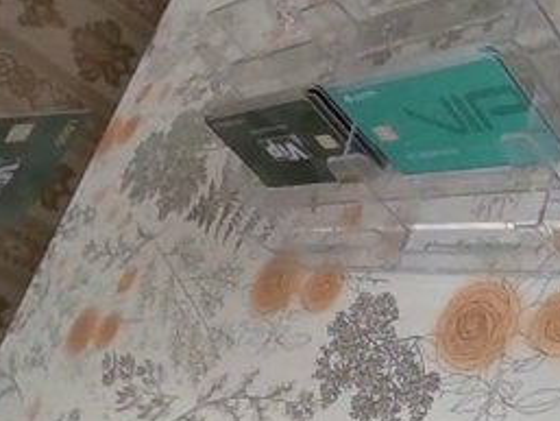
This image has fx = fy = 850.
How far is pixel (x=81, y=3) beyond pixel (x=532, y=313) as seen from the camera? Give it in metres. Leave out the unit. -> 0.527
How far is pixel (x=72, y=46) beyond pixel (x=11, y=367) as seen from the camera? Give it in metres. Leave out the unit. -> 0.161
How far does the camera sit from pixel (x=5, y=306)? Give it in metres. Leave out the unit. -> 0.797
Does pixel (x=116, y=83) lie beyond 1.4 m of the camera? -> No
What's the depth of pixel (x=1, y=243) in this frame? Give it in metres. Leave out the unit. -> 0.796
